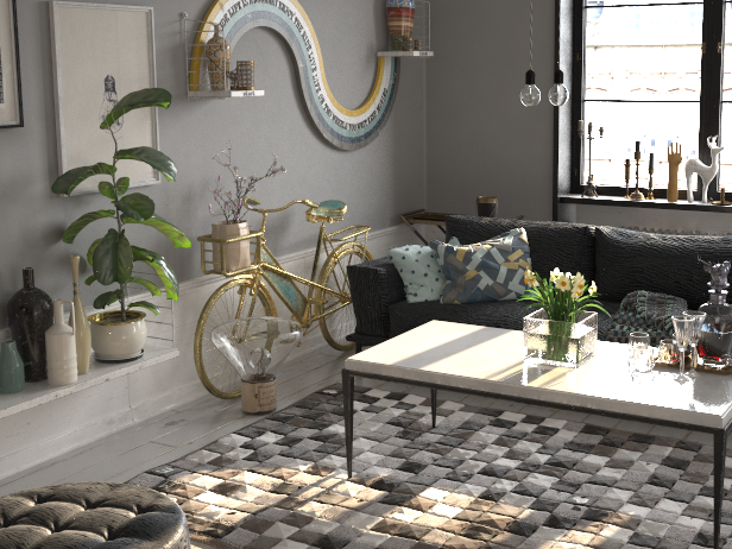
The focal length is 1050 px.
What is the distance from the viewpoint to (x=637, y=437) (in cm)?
455

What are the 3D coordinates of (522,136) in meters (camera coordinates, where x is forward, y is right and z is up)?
(6.68, 1.00, 0.89)

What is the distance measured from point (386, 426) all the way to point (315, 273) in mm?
1253

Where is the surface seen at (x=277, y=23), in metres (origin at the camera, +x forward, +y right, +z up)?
(5.52, -0.47, 1.33)

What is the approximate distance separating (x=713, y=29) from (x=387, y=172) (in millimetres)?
2172

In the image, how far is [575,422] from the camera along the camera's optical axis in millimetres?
4740

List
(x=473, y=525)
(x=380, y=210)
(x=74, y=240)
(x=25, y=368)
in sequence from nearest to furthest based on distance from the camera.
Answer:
(x=473, y=525), (x=25, y=368), (x=74, y=240), (x=380, y=210)

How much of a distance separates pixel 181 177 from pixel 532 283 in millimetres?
1960

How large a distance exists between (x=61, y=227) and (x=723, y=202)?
12.5 feet

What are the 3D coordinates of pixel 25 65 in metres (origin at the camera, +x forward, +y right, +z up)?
(4.23, -1.36, 0.83)

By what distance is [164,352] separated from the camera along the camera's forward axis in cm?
466

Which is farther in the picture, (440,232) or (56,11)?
(440,232)

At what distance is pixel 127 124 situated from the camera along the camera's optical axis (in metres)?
4.71

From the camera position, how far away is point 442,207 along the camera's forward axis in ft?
23.2

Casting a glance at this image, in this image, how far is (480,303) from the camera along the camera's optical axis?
17.7 feet

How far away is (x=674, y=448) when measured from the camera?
441 centimetres

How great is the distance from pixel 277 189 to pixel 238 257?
75cm

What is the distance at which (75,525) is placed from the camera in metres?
3.04

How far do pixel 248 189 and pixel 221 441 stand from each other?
146 cm

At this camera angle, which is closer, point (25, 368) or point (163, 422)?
point (25, 368)

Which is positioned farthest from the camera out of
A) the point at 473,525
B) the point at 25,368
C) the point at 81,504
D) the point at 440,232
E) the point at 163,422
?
the point at 440,232

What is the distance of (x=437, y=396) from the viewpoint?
5238 mm

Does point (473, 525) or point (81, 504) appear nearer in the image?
point (81, 504)
